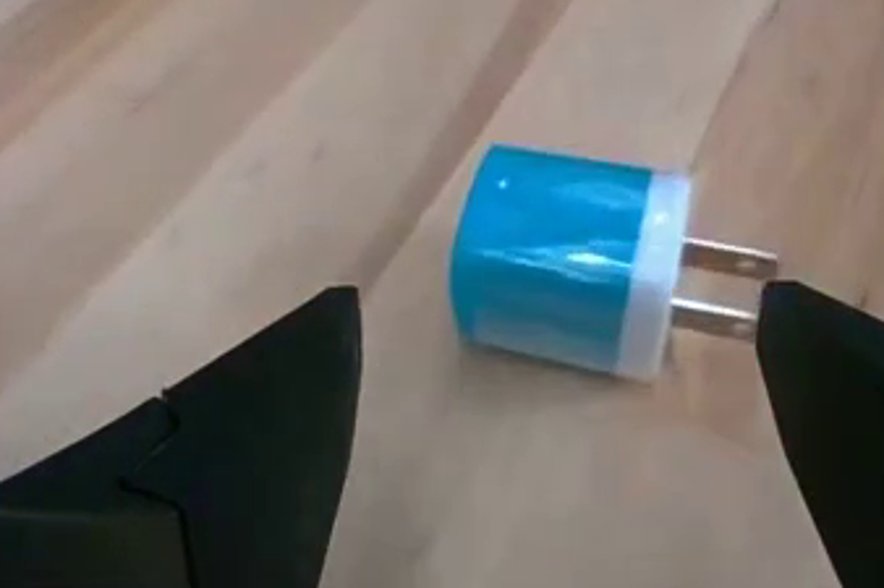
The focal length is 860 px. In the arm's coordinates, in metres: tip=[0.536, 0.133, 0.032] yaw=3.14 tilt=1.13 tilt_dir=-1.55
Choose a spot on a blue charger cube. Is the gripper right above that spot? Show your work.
Blue charger cube: pixel (568, 291)
Spot straight below the gripper: (582, 467)
Gap right in the image ~ -0.001 m
Gap up in the image ~ 0.016 m
Image right, in the arm's axes = (cos(yaw), sin(yaw)) = (cos(3.14), sin(3.14)) = (-1.000, 0.002)
Image up, in the arm's axes = (-sin(yaw), cos(yaw)) = (-0.002, -1.000)
Move = gap right * image right + gap up * image up = -0.001 * (-1.000, 0.002) + 0.016 * (-0.002, -1.000) = (0.001, -0.016) m
Goal = tip + move = (0.536, 0.133) + (0.001, -0.016) = (0.537, 0.117) m
Distance to move = sqrt(0.001**2 + (-0.016)**2) = 0.016 m
Lined up (within 0.02 m)? 0.016 < 0.02, so yes
